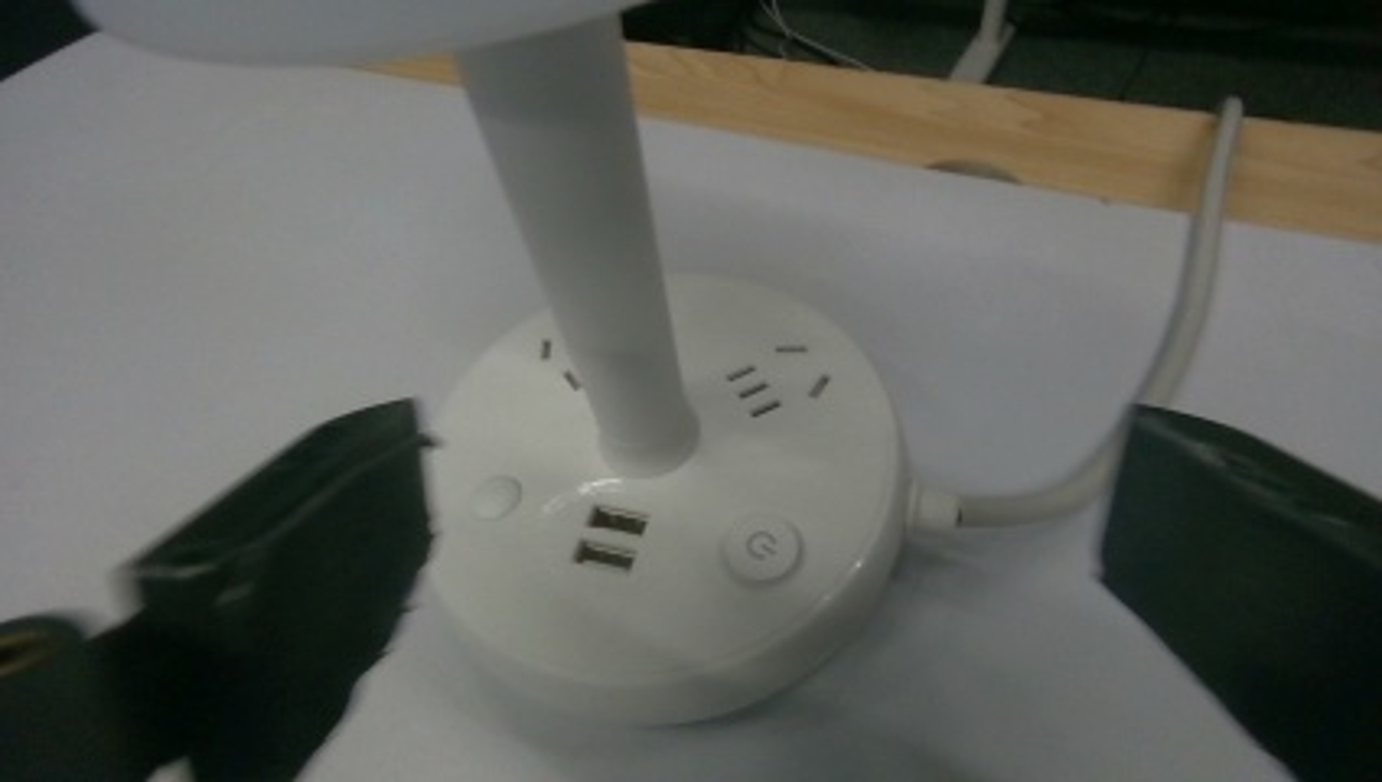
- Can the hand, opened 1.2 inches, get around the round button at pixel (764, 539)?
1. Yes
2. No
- 1
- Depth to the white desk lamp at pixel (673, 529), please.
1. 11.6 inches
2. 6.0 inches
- 2
